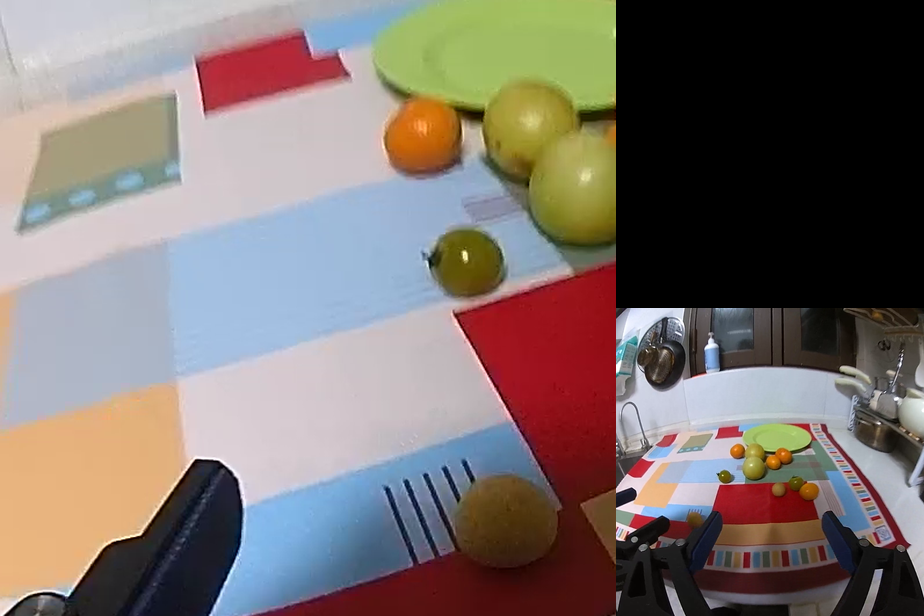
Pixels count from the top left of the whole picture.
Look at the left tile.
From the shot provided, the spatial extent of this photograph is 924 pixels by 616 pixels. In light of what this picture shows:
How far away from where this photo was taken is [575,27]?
0.472 metres

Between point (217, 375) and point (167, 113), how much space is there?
0.270 metres

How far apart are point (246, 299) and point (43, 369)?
0.098 meters

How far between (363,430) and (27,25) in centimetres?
44.2

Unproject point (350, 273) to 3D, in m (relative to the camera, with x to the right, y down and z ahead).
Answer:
(0.019, -0.015, 0.311)

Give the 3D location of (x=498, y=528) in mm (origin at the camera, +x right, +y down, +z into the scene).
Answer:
(50, 61, 185)

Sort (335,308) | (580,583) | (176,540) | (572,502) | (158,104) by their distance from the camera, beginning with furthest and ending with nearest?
(158,104) → (335,308) → (572,502) → (580,583) → (176,540)

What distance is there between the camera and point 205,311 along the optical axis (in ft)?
1.021

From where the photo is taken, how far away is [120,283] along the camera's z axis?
0.342 meters

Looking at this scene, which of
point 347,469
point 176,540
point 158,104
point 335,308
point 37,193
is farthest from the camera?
point 158,104

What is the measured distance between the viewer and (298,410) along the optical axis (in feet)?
0.847

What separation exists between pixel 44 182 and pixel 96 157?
0.128 feet

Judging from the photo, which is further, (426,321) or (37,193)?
(37,193)

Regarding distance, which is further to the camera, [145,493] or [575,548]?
[145,493]

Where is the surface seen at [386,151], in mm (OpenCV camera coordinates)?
(39, -79, 355)

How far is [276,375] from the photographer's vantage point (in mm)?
274

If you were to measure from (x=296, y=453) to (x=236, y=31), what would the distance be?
388 millimetres

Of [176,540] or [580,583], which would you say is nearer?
[176,540]

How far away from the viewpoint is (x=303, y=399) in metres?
0.261

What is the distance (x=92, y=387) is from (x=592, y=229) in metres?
0.219

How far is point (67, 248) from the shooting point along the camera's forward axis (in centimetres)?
37.7

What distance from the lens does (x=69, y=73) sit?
0.520 meters

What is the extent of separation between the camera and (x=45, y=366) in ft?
1.002
